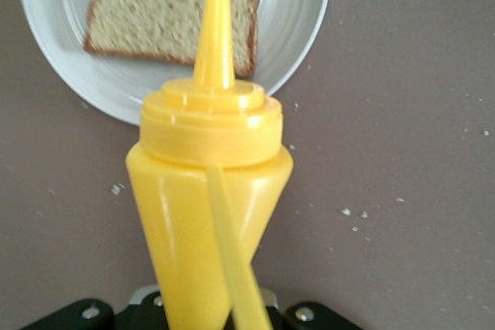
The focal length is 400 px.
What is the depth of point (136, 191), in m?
0.093
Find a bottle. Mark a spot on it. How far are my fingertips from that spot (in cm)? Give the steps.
Where the fingertips would meet: at (212, 271), depth: about 16.4 cm
Bottle: at (211, 119), depth: about 8.8 cm
Ahead = object depth - fingertip depth = 8.8 - 16.4 = -7.6 cm
Right of the fingertips: about 0.5 cm
Down from the fingertips: about -6.1 cm
Distance = sqrt(ahead^2 + right^2 + down^2) = sqrt((-7.6)^2 + 0.5^2 + (-6.1)^2) = 9.8 cm
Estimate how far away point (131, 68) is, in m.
0.277
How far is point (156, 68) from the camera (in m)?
0.276
